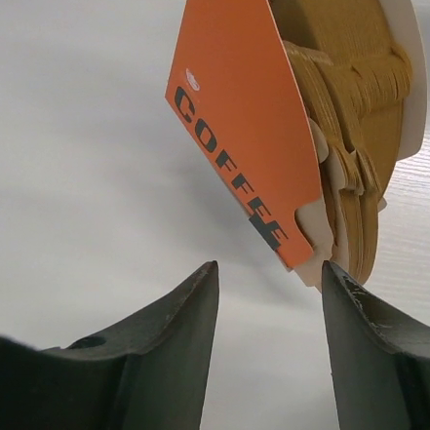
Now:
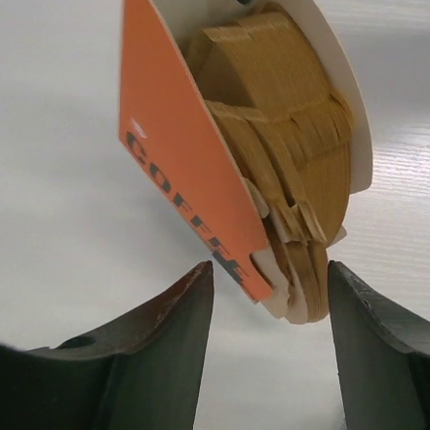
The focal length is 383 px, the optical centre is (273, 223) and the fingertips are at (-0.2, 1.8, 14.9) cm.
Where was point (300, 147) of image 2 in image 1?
[361, 96]
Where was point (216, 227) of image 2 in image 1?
[261, 184]
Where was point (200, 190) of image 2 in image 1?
[250, 142]
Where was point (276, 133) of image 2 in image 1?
[340, 77]
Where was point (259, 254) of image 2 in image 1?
[307, 209]
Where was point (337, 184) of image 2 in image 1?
[387, 145]
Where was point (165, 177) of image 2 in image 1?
[211, 134]
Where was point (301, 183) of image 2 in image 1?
[361, 131]
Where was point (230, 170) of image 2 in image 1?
[295, 107]
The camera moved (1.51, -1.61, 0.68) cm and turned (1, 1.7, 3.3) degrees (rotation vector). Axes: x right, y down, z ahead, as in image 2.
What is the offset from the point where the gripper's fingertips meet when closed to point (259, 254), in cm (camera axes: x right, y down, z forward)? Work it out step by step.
In image 1: (307, 209)
Lens distortion: small
Corrected for the turn = (307, 209) rotated by (-1, -1.7, -3.3) degrees = (295, 214)
Disparity in y = 214 - 254 = -40 px
Pixels from centre = 214 - 223 = -9 px
Depth = (focal length · move down - pixels from centre · move ahead) / disparity = (383 · (-1.61) - (-9) · 0.68) / (-40) = (-616.63 - (-6.12)) / (-40) = -610.51 / (-40) = 15.3 cm
Right of the camera = (x - centre x) · depth / focal length = (259 - 273) · 15.3 / 383 = -0.6 cm
Down from the camera = (y - centre y) · depth / focal length = (254 - 223) · 15.3 / 383 = 1.2 cm
From the fingertips = (right, down, depth) - fingertips = (-0.6, 1.2, 15.3) - (-0.2, 1.8, 14.9) = (-0.4, -0.6, 0.4) cm
Between the fingers? maybe
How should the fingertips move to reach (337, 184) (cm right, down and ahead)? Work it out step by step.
In image 1: (387, 145)
Lens distortion: small
Corrected for the turn = (387, 145) rotated by (-1, -1.7, -3.3) degrees = (370, 147)
Disparity in y = 147 - 184 = -37 px
Pixels from centre = 147 - 223 = -76 px
Depth = (focal length · move down - pixels from centre · move ahead) / disparity = (383 · (-1.61) - (-76) · 0.68) / (-37) = (-616.63 - (-51.68)) / (-37) = -564.95 / (-37) = 15.3 cm
Right of the camera = (x - centre x) · depth / focal length = (337 - 273) · 15.3 / 383 = 2.6 cm
Down from the camera = (y - centre y) · depth / focal length = (184 - 223) · 15.3 / 383 = -1.6 cm
From the fingertips = (right, down, depth) - fingertips = (2.6, -1.6, 15.3) - (-0.2, 1.8, 14.9) = (2.8, -3.4, 0.4) cm
Between the fingers? no
